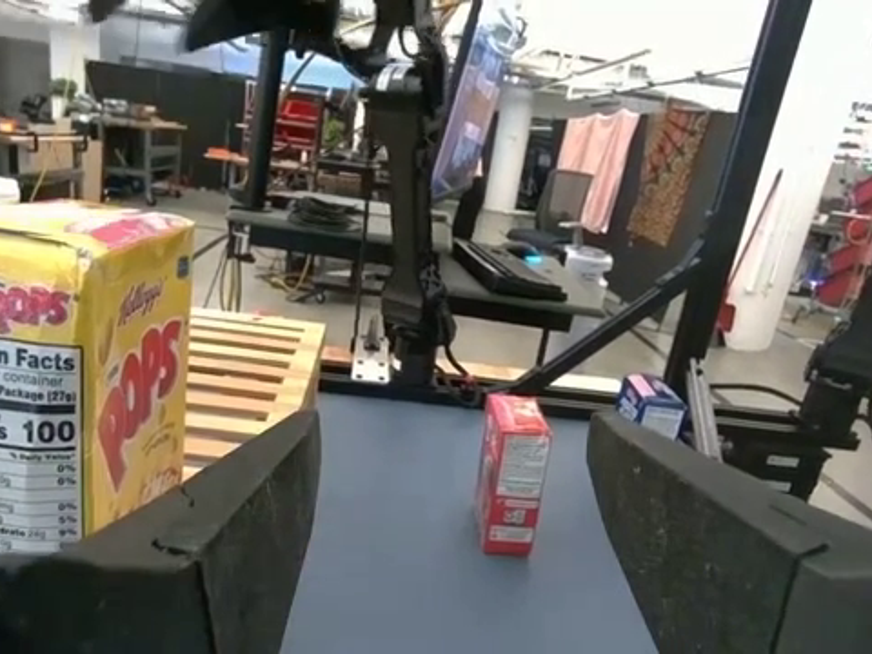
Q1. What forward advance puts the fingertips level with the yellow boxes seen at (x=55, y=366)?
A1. 0.8 inches

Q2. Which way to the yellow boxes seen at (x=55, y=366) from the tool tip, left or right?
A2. left

